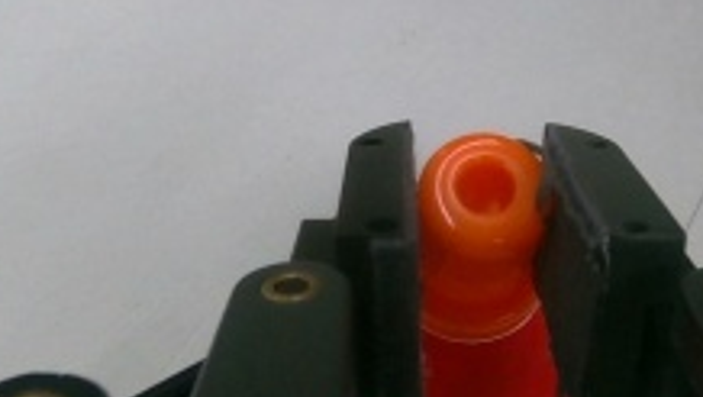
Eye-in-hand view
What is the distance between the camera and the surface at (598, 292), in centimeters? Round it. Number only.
8
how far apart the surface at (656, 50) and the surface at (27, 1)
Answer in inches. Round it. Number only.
7
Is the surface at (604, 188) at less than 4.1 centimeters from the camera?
No.
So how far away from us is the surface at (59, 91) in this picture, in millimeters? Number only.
186
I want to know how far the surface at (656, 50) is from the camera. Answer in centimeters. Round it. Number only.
19
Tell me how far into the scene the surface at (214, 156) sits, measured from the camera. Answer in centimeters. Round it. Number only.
17
